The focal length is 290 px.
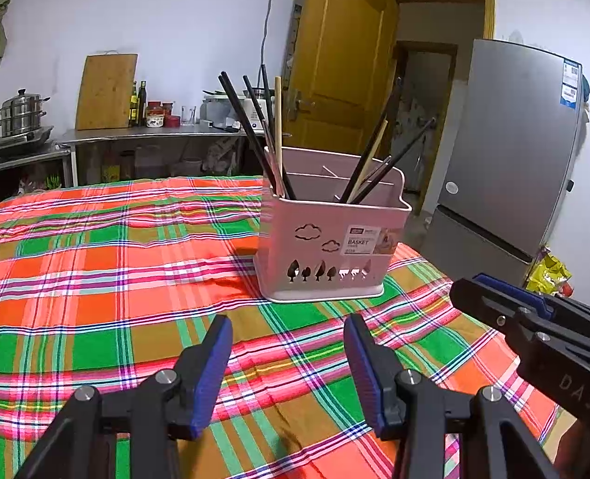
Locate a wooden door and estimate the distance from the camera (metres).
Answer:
(337, 58), 1.507 metres

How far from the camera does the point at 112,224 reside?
34.7 cm

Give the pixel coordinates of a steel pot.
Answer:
(23, 111)

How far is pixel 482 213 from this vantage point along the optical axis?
938 millimetres

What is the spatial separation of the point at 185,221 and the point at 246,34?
165.9 centimetres

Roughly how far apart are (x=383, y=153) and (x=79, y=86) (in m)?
3.150

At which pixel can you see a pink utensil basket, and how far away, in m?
[328,249], 0.277 m

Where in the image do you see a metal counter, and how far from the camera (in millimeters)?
(142, 134), 1066 millimeters

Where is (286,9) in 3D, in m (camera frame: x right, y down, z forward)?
(-0.045, -1.567, 1.486)

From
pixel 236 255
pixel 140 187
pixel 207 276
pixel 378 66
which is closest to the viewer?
pixel 207 276

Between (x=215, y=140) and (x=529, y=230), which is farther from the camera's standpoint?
(x=215, y=140)

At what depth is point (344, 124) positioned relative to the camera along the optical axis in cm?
179.2

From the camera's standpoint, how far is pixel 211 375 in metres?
0.090

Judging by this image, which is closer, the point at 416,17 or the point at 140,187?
the point at 140,187

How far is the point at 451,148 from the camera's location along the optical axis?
251.7 cm

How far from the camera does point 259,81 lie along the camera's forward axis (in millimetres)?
1680

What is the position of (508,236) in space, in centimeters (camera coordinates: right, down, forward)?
(79.4, -1.7, 85.5)

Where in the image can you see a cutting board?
[107,90]

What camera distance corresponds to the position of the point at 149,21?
3.648 ft

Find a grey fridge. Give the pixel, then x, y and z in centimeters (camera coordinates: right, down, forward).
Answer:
(510, 146), at (78.7, -34.4, 79.0)

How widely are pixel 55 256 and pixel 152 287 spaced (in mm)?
152

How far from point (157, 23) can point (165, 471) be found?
185.2cm

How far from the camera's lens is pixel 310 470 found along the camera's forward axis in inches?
5.38
